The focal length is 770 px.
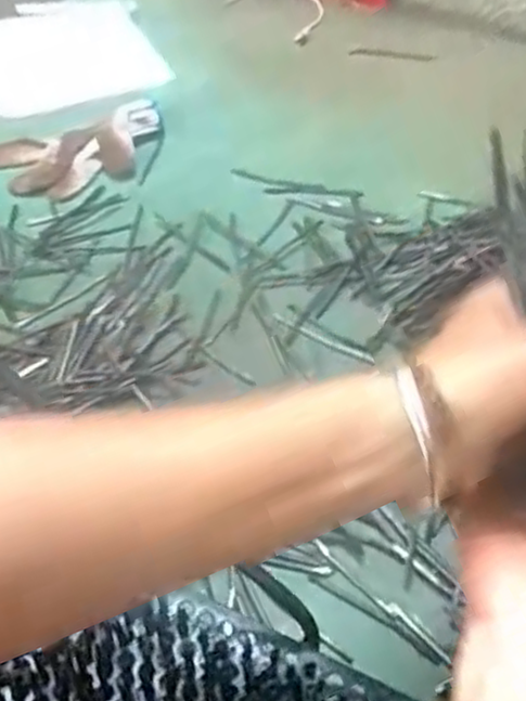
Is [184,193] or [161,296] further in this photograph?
[184,193]

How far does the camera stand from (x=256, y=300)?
66.5 cm

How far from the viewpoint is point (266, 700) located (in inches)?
13.97

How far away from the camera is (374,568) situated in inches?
19.36

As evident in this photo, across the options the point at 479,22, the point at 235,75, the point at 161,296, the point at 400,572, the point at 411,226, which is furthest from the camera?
the point at 479,22

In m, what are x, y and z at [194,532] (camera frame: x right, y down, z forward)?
(-0.023, 0.062, 0.257)

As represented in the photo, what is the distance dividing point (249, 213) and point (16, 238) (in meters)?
0.214

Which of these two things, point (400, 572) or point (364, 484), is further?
point (400, 572)

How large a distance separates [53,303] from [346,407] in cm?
44.4

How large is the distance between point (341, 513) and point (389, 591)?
229 mm

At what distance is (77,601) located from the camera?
0.820 ft

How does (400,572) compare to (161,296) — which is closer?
(400,572)

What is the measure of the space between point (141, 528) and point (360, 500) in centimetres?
8.1

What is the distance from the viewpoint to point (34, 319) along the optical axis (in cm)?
65.1

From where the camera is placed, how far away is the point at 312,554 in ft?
1.633

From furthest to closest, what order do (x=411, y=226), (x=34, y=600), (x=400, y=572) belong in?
(x=411, y=226)
(x=400, y=572)
(x=34, y=600)

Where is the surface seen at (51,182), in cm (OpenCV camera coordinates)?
(-20.1, -15.9, 76.6)

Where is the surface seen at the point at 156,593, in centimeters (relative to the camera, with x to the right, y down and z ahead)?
(-3.7, 8.5, 26.6)

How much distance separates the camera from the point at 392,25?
0.995m

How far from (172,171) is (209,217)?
72 mm

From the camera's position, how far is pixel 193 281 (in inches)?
26.71

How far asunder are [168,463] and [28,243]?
0.516 m

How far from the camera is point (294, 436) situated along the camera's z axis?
0.889ft
